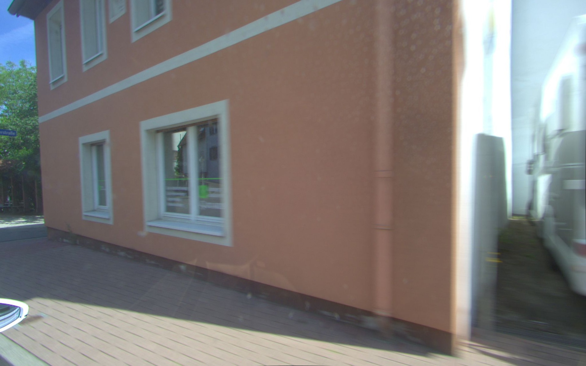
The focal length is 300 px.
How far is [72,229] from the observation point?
695cm

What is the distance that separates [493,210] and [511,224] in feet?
25.9

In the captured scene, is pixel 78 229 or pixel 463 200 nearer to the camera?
pixel 463 200

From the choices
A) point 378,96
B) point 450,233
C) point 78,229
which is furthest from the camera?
point 78,229

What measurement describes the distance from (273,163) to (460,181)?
4.03m

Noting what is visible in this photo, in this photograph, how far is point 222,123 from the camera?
12.1 ft

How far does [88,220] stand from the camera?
6366mm

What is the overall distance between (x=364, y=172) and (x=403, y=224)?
2.76 ft

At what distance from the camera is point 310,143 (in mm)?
2919

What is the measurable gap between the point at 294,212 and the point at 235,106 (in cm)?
141

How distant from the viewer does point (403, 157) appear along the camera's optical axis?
3.04 m

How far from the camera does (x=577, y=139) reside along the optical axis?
8.33 feet

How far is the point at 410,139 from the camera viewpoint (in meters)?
3.18

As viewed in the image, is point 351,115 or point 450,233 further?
point 450,233

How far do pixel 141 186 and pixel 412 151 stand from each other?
4.56 metres

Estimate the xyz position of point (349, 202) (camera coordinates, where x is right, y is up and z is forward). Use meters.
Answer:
(0.50, -0.12, 2.69)

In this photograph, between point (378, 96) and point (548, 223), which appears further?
point (548, 223)

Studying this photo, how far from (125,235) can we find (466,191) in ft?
21.4

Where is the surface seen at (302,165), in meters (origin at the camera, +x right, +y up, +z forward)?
(0.10, 0.23, 3.00)

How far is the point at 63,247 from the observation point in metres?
6.64

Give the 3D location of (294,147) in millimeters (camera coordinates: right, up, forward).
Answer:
(8, 400, 3048)

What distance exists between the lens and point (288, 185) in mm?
3133

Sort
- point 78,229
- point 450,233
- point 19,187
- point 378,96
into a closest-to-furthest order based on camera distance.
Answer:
point 378,96 → point 450,233 → point 78,229 → point 19,187
